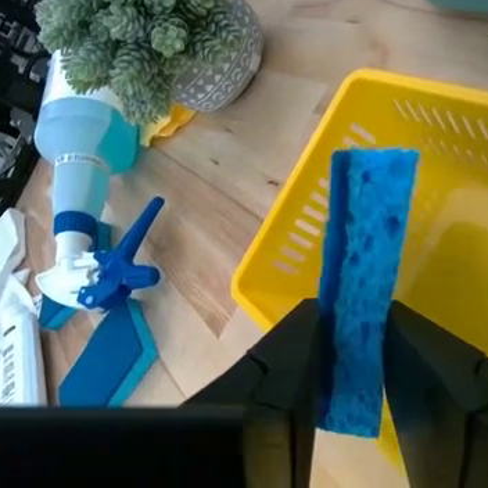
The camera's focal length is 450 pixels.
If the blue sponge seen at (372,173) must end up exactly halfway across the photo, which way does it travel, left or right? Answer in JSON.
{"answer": "left"}
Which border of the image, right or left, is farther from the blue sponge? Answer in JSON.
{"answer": "left"}
